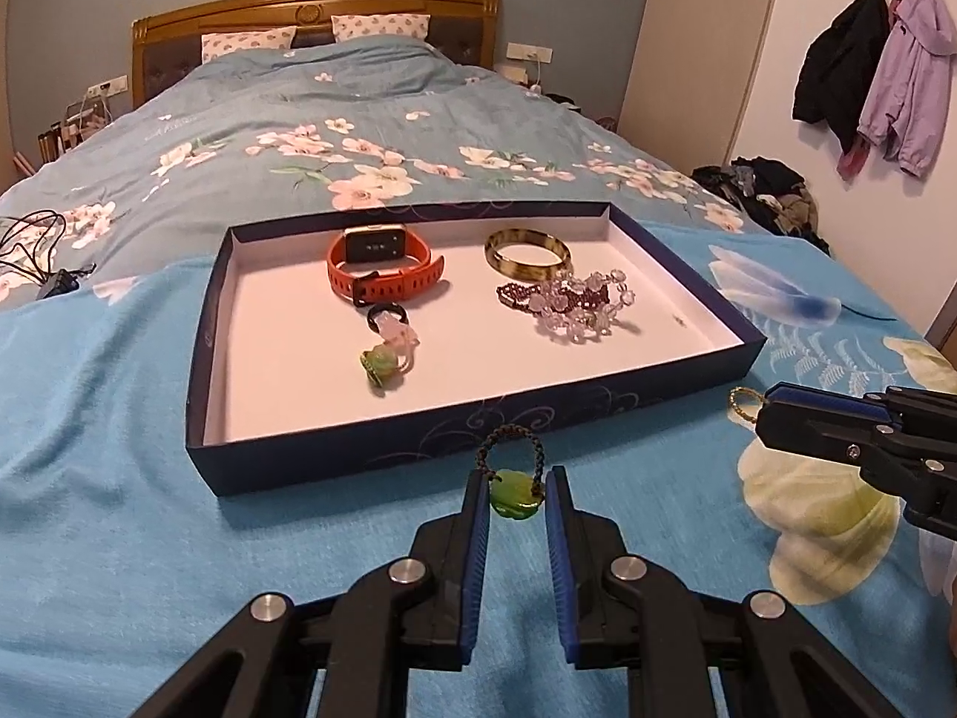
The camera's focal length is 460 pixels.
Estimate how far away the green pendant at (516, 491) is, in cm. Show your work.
Real size ≈ 1.4 cm
Endpoints: (516, 471), (516, 519)
Apparent size = 519 - 471 = 48 px
Distance = focal length · real size / apparent size = 460 · 1.4 / 48 = 13.4 cm
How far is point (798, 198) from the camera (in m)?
1.395
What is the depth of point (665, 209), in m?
0.723
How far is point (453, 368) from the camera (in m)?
0.230
